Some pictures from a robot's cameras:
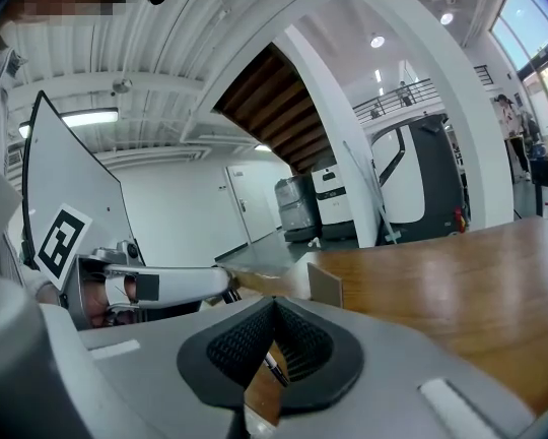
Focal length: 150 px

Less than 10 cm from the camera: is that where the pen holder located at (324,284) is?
No
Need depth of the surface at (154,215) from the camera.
Approximately 238 cm
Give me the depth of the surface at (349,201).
Approximately 110 cm
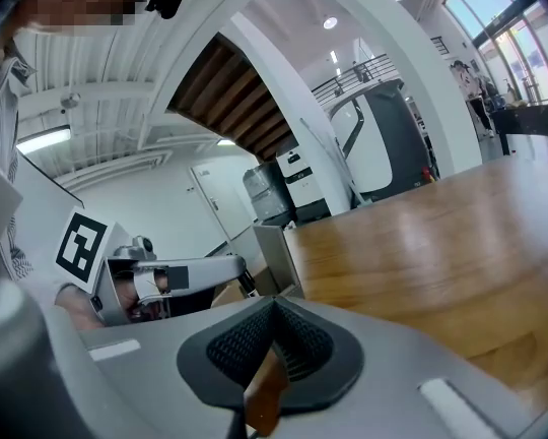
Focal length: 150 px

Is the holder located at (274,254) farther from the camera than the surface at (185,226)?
No
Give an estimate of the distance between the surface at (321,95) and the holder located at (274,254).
Approximately 704 cm
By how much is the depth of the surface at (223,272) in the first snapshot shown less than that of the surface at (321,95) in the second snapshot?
474 cm
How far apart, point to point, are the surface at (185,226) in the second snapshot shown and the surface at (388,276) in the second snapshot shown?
Approximately 328 cm
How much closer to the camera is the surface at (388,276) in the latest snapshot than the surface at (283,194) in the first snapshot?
221 cm
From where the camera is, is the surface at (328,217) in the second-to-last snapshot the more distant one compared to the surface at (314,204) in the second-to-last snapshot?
No
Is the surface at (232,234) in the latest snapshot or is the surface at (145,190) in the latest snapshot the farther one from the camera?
The surface at (232,234) in the latest snapshot
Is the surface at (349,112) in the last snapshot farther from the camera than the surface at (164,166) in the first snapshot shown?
No
